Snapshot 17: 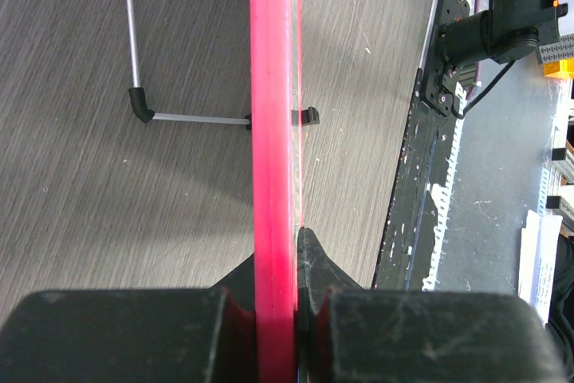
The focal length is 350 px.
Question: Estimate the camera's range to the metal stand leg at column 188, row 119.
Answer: about 28.4 cm

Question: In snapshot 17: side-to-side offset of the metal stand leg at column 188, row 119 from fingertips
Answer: 8.4 cm left

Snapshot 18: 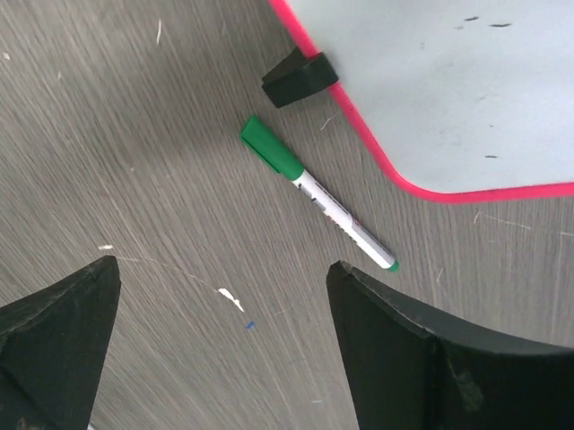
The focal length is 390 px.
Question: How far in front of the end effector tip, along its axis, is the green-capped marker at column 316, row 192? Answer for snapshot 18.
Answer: about 6.7 cm

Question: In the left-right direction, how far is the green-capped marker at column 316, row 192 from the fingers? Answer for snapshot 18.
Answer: 5.1 cm right

